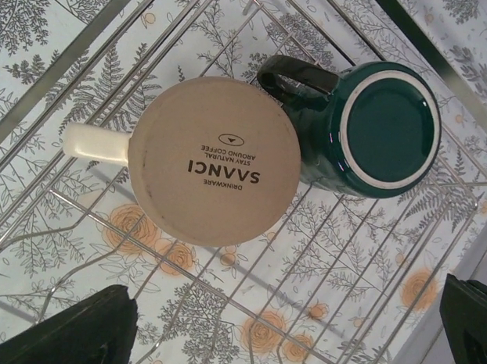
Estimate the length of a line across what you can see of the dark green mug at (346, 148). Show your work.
True size ≈ 7.1 cm
Opposite edges: (344, 192), (350, 70)
Size in the image = √((350 - 344)² + (192 - 70)²) = 122 px
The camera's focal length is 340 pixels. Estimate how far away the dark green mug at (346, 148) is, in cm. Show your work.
Distance from the camera = focal length · true size / size in the image = 340 · 7.1 / 122 = 19.8 cm
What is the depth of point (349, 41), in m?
0.304
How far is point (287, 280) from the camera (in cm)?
30.7
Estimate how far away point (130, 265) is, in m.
0.261
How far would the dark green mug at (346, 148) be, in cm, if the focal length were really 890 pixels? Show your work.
Distance from the camera = focal length · true size / size in the image = 890 · 7.1 / 122 = 51.8 cm
